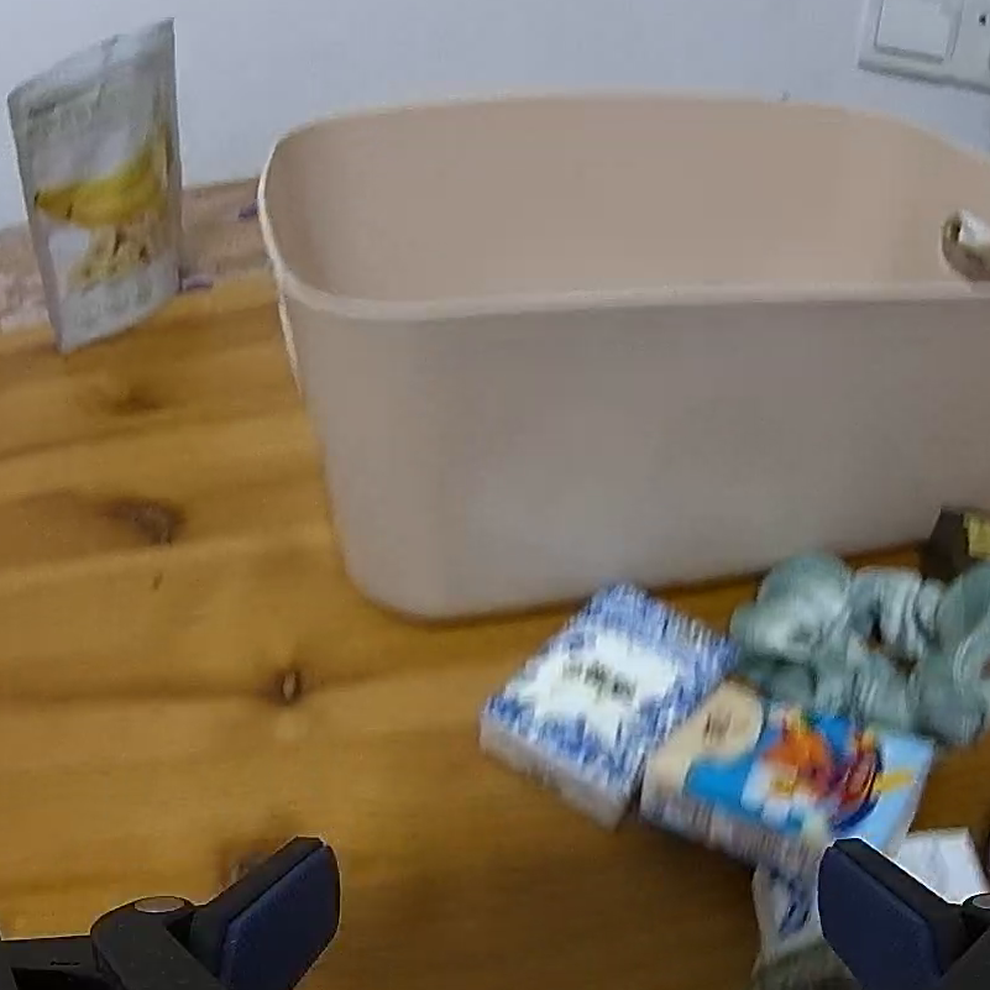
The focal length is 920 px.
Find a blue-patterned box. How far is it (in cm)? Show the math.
Position in the image: (603, 695)
Edges: (539, 648), (667, 737)
Apparent size = √((667 - 539)² + (737 - 648)²) = 156 px
Actual size ≈ 4.5 cm
Depth = focal length × actual size / apparent size = 920 × 4.5 / 156 = 26.5 cm
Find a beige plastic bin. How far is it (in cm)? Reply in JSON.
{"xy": [685, 344], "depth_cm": 22.1}
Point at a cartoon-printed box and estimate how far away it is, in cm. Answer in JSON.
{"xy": [787, 781], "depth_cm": 21.8}
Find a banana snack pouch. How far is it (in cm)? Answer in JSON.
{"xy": [103, 182], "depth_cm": 37.7}
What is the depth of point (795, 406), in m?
0.247
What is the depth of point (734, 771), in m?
0.222
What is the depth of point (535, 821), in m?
0.248
